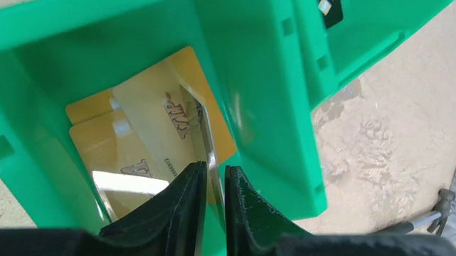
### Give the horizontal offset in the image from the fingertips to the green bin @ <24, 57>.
left: 3.6 in

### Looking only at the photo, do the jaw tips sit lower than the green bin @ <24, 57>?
yes

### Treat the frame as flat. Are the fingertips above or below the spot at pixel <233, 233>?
above

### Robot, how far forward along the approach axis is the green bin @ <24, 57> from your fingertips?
approximately 1.6 in

